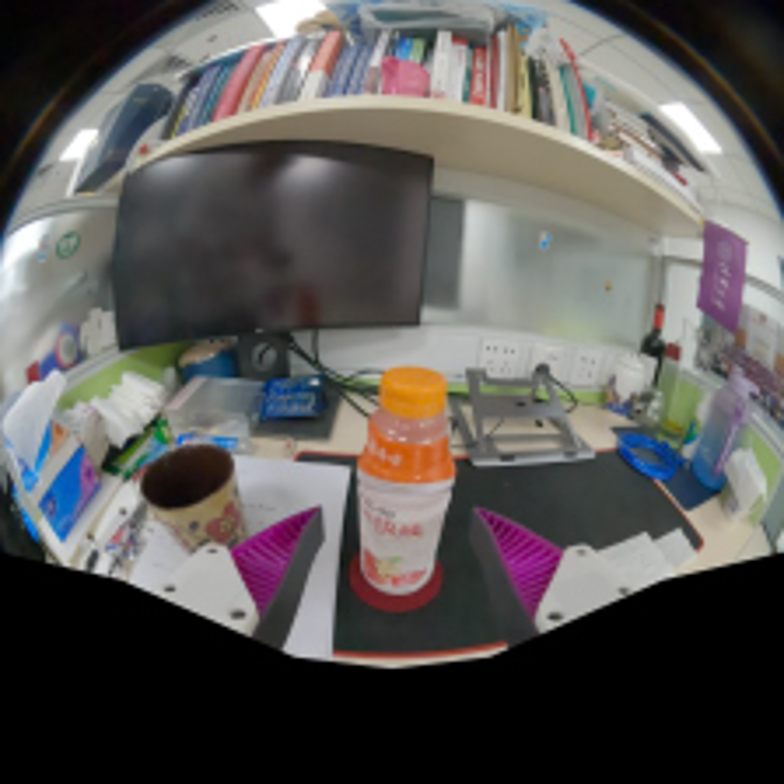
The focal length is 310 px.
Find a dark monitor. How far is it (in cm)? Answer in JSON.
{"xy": [271, 236], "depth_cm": 40.1}
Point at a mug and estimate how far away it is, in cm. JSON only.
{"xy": [190, 491], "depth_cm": 23.7}
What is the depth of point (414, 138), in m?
0.345
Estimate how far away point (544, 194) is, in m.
0.488
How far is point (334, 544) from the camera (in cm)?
27.4
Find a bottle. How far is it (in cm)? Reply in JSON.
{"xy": [407, 467], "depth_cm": 16.1}
